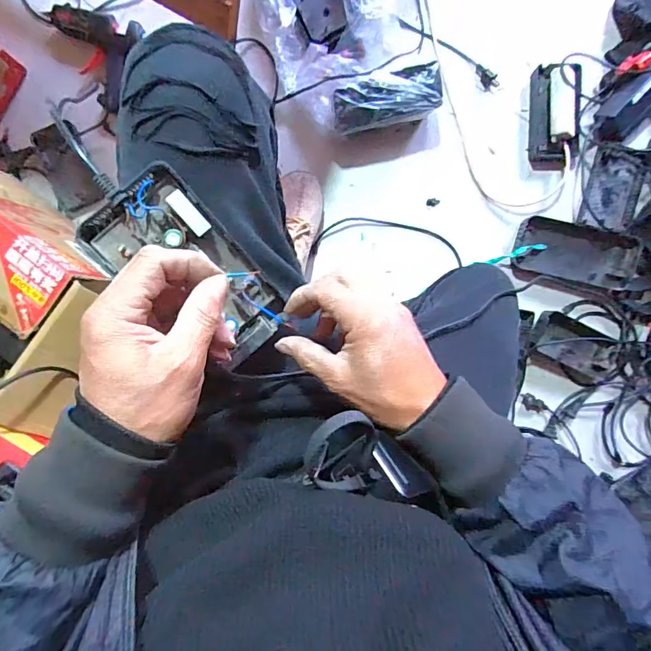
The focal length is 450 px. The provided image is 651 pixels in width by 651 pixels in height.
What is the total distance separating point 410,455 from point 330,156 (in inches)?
26.19

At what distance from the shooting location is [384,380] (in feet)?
1.042

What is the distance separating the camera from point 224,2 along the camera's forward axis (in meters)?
0.707

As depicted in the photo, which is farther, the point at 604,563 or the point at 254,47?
the point at 254,47

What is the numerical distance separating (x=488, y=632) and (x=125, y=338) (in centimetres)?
26.4

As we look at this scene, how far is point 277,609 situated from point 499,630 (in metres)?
0.129

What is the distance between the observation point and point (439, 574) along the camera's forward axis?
27.4 centimetres

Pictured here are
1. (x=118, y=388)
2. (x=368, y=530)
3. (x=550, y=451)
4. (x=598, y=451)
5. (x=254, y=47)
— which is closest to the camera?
(x=118, y=388)

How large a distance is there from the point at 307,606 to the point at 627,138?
949 millimetres

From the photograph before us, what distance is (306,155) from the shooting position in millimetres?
852

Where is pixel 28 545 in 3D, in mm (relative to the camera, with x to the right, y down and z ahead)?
(-160, 119, 243)

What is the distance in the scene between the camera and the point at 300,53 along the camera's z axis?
78.5 centimetres

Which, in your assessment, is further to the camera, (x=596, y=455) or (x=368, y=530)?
(x=596, y=455)

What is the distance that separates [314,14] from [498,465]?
819 mm

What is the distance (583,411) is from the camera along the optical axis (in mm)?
867

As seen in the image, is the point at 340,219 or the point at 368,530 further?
the point at 340,219

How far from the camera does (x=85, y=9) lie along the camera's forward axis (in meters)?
0.822

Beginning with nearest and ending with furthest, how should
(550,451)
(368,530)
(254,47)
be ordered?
(368,530) → (550,451) → (254,47)

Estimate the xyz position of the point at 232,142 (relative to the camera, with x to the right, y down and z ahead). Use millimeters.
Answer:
(-76, -150, 370)

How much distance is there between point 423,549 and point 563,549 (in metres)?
0.090

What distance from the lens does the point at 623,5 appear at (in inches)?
30.89

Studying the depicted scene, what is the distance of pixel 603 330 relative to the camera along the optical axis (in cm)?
86.1

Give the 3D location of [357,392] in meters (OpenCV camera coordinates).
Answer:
(0.023, 0.048, 0.325)
